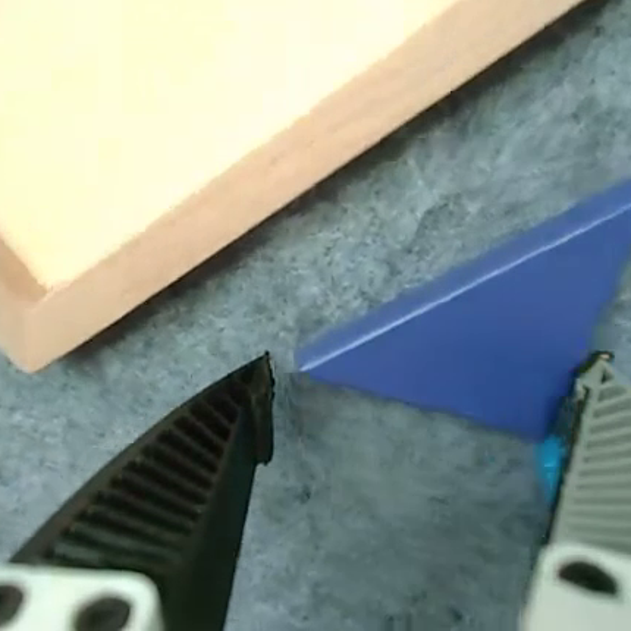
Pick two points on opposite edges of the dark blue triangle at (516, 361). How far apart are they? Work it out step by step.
Physical size ≈ 3.2 cm
Opposite edges: (466, 263), (548, 423)
Size in pixels = sqrt((548 - 466)^2 + (423 - 263)^2) = 180 px
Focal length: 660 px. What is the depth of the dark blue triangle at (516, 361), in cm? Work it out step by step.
Distance = focal length * physical size / size in pixels = 660 * 3.2 / 180 = 11.7 cm
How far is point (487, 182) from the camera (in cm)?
11.1
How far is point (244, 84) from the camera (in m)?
0.105
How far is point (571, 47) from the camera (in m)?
0.103
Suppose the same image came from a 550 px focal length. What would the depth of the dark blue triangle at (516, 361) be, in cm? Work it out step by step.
Distance = focal length * physical size / size in pixels = 550 * 3.2 / 180 = 9.8 cm
